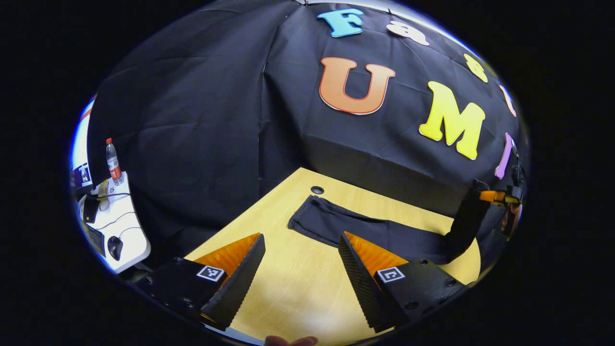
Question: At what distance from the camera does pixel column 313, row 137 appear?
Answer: About 65.6 cm.

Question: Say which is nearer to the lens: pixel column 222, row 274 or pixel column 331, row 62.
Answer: Pixel column 222, row 274.

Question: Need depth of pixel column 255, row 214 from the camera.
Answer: About 39.4 cm.

